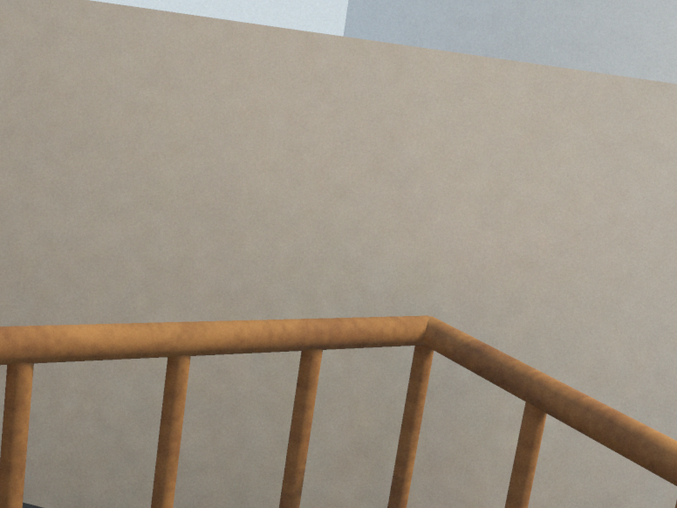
The camera depth at the point at (128, 372) is 387 millimetres.
Looking through the camera, the point at (656, 335) is about 339 millimetres away.
The point at (50, 271) has a depth from the camera of 387 millimetres.
The camera sees the point at (105, 190) at a depth of 376 millimetres.
In this image, the depth of the point at (208, 244) is roughly 370 millimetres.
The distance between the lens and the point at (401, 262) is 354 millimetres.
The distance separating the point at (401, 262) and the point at (50, 271) is roughly 150 millimetres.
